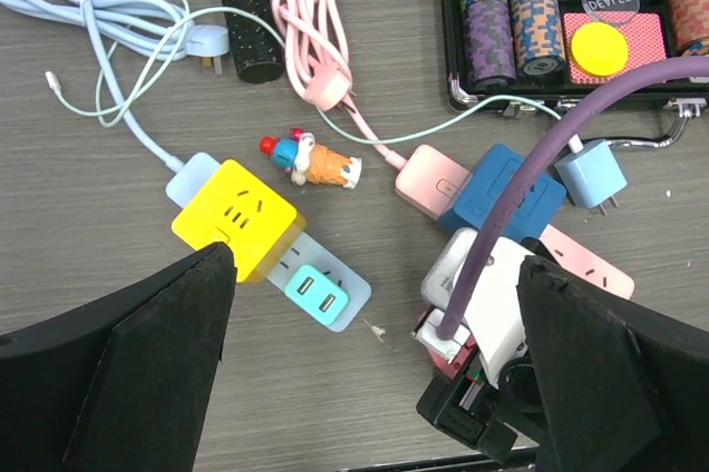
Projected onto the approach axis, the distance from the fingertips to the yellow cube socket at [238, 213] comes to 11 cm.
Seen from the wrist camera, the yellow cube socket at [238, 213] is offset from the fingertips by 9 cm left.
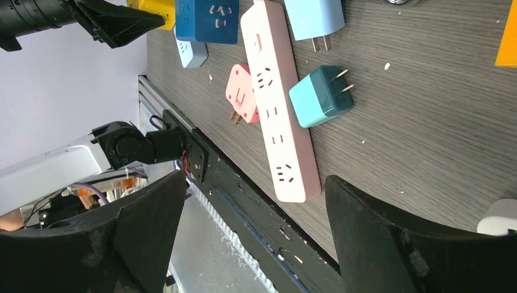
Projected onto the approach axis, the distance from the fingertips to the pink power strip at [291, 158] comes to 7 cm.
Seen from the wrist camera, the pink plug at [239, 90] is offset from the fingertips by 2 cm left.
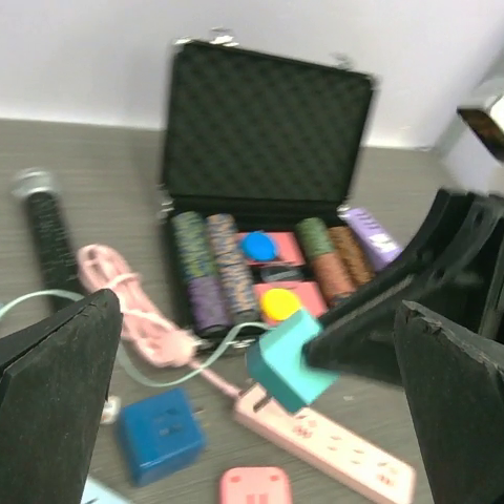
Projected onto the approach axis, the distance from the fingertips to the pink power strip at [302, 433] comes to 8 cm.
Seen from the wrist camera, the pink power strip at [302, 433] is offset from the fingertips by 4 cm right.
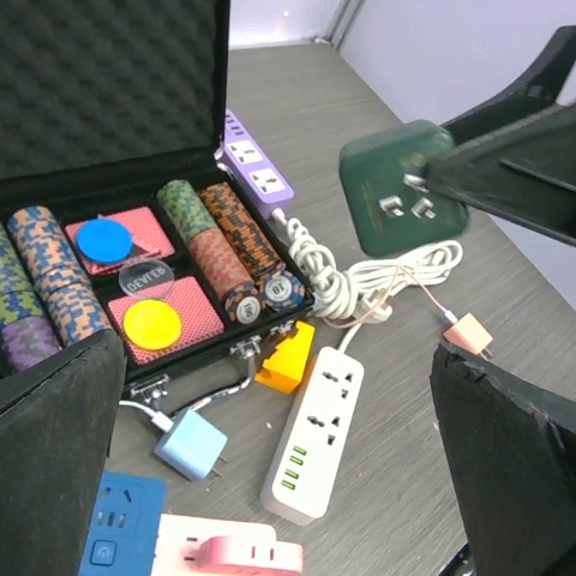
Seen from the wrist camera, the pink power strip at [205, 546] is offset from the fingertips by 5 cm left.
